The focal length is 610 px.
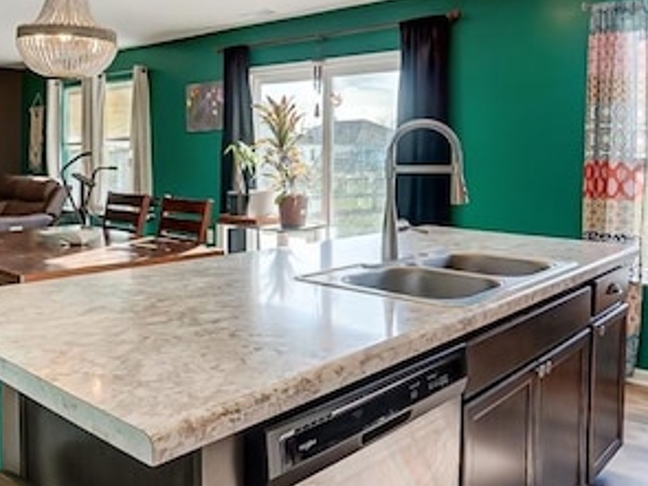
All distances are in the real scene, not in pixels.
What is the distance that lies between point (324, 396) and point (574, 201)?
9.51 feet

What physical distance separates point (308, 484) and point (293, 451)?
10 centimetres

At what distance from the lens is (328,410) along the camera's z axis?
1.08m

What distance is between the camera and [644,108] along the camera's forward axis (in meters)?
3.19

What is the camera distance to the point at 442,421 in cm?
138

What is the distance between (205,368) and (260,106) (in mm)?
4596

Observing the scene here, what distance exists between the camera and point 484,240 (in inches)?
98.1

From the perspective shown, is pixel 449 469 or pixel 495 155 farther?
pixel 495 155

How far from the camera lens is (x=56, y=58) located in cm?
320

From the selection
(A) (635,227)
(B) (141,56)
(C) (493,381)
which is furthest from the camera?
(B) (141,56)

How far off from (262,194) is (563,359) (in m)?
3.46

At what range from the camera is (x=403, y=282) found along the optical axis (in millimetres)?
2017

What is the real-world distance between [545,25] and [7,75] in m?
7.56

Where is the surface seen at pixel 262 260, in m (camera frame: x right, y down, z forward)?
(-0.20, 0.05, 2.11)

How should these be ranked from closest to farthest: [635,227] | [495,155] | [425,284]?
1. [425,284]
2. [635,227]
3. [495,155]

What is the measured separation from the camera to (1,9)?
491 cm

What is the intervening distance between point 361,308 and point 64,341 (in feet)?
2.02

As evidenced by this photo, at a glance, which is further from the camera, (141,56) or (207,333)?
(141,56)

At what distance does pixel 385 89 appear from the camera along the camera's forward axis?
458 centimetres

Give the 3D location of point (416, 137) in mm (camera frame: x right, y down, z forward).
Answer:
(662, -749, 4155)

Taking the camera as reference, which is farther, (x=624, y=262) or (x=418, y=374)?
(x=624, y=262)

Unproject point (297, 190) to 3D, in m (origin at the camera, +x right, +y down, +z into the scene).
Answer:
(-0.20, -0.47, 5.23)

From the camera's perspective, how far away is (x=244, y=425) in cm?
92
